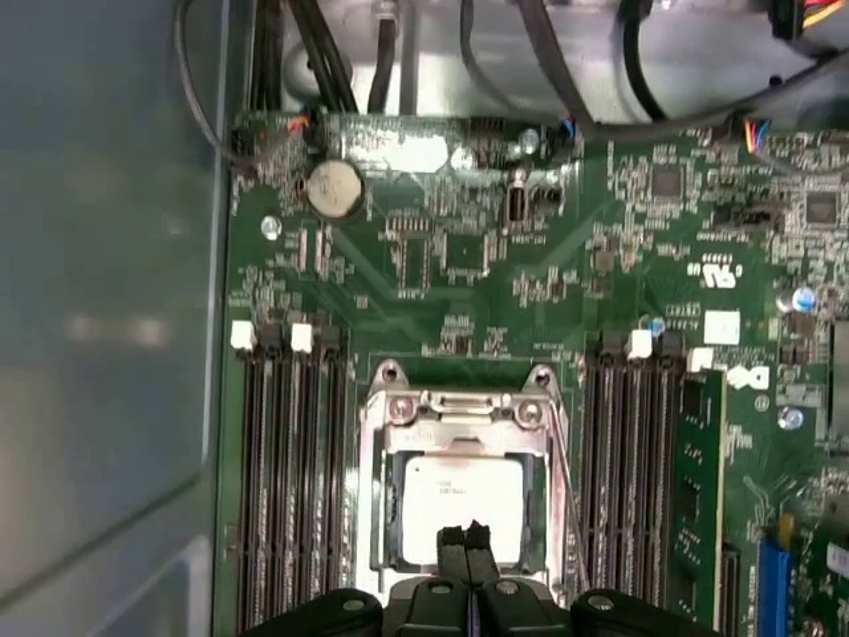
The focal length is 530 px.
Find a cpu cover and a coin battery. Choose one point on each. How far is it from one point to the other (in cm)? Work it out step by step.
Cpu cover: pixel (458, 414), depth ~ 18.8 cm
Coin battery: pixel (333, 189), depth ~ 19.0 cm
Difference in the image plane ~ 9.3 cm
Depth difference = 19.0 - 18.8 = 0.2 cm
Total distance = sqrt(difference in the image plane**2 + depth difference**2) = sqrt(9.3**2 + 0.2**2) = 9.3 cm
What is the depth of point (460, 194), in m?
0.195
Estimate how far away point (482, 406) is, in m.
0.188
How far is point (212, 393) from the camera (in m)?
0.190
